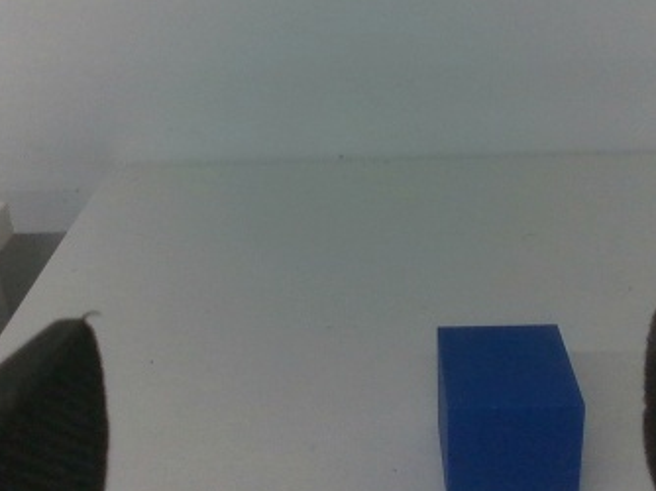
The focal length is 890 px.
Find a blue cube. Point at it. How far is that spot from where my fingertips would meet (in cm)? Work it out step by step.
Where the fingertips would meet: pixel (374, 379), depth ≈ 11.9 cm
Blue cube: pixel (509, 395), depth ≈ 32.0 cm
Forward = object depth - fingertip depth = 32.0 - 11.9 = 20.1 cm
Right of the fingertips ≈ 5.5 cm
Down from the fingertips ≈ 5.8 cm
Straight-line distance = √(forward² + right² + down²) = √(20.1² + 5.5² + 5.8²) = 21.6 cm
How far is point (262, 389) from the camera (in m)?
0.417
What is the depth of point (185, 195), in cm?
60.7
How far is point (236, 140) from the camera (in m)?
0.646
